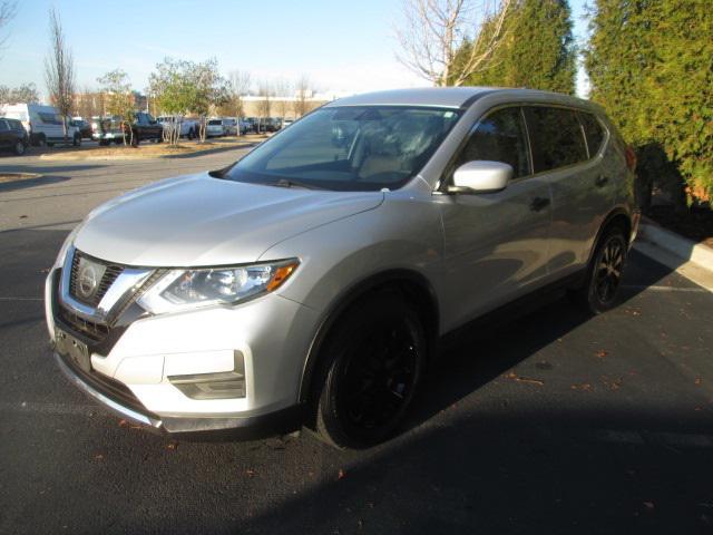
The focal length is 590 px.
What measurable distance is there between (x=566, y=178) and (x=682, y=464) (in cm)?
203

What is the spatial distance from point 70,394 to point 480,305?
252cm

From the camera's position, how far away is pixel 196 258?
7.78ft

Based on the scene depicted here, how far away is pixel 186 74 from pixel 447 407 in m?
35.4

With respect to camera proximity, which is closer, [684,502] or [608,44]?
[684,502]

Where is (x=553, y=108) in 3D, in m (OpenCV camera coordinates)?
(1.44, -1.16, 4.33)

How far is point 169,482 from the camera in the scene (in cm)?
274

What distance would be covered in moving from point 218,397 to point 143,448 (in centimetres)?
89

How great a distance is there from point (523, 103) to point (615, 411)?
205 cm

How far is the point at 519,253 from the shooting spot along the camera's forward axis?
12.2 ft

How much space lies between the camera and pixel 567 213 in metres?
4.16

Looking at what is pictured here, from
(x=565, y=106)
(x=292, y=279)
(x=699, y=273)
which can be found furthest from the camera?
(x=699, y=273)

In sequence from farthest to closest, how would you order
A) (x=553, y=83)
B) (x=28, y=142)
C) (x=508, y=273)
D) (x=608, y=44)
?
(x=28, y=142) → (x=553, y=83) → (x=608, y=44) → (x=508, y=273)

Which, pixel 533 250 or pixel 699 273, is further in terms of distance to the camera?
pixel 699 273

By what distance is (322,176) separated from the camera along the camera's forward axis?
3348 mm

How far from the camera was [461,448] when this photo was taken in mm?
3025

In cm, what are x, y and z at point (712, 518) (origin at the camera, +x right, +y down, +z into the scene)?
(151, 107, 251)

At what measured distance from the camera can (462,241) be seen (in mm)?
3213

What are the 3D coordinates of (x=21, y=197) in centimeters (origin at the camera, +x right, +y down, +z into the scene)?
(-689, -143, 1218)

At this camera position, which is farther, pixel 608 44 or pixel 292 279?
pixel 608 44

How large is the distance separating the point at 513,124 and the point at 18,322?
13.2 ft

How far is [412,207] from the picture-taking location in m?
2.96

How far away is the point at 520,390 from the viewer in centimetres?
369
